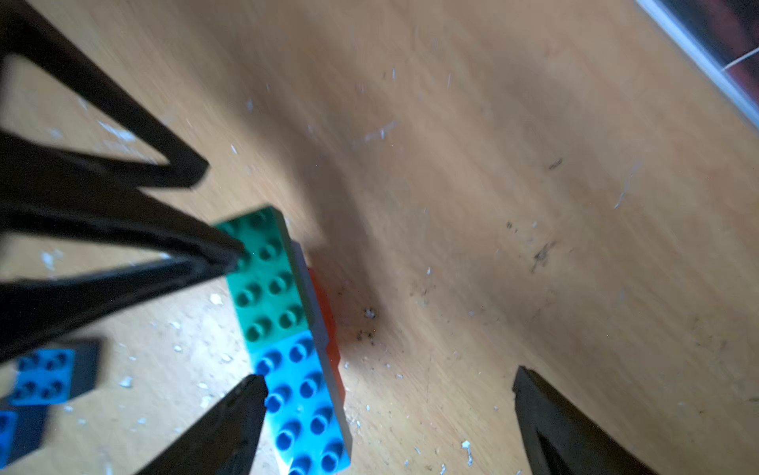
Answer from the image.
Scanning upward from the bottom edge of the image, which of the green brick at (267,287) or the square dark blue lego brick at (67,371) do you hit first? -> the square dark blue lego brick
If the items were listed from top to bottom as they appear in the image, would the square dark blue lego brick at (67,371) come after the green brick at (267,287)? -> yes
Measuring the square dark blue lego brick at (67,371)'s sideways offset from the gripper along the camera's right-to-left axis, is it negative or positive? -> positive
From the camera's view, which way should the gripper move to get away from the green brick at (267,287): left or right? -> right
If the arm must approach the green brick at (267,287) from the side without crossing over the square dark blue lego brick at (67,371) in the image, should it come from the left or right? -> right
